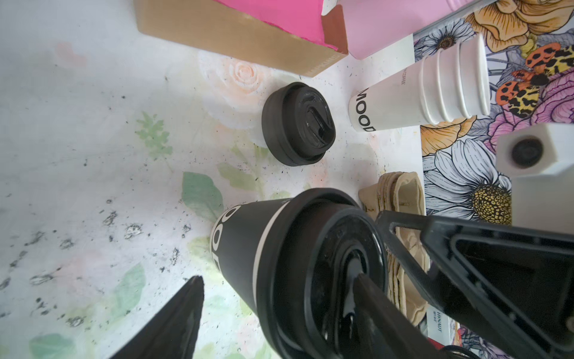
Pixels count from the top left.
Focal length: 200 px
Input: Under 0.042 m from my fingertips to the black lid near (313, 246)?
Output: Yes
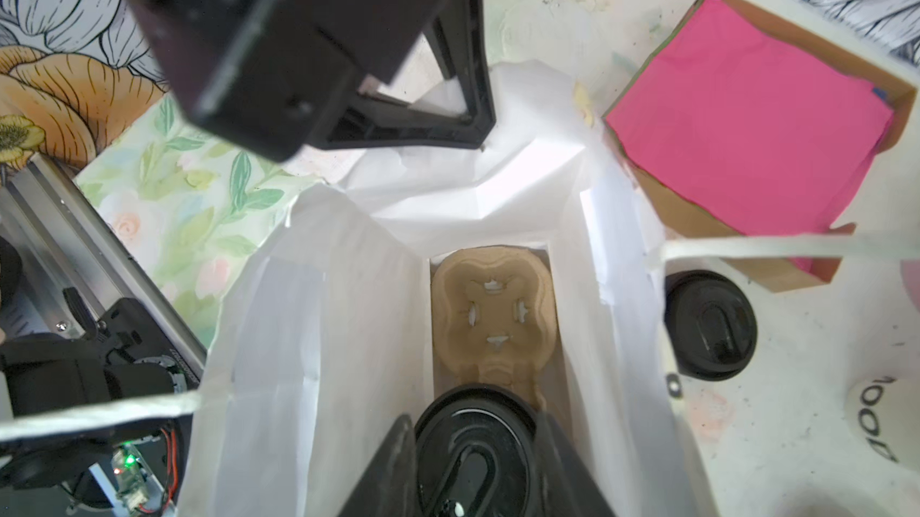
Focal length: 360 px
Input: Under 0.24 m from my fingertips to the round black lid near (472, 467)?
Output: Yes
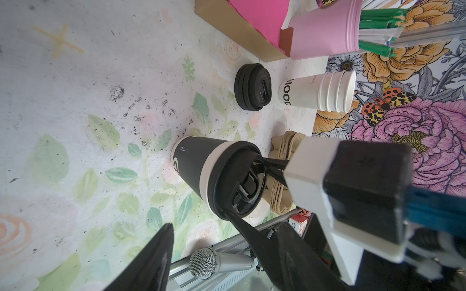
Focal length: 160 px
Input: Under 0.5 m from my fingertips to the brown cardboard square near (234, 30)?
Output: Yes
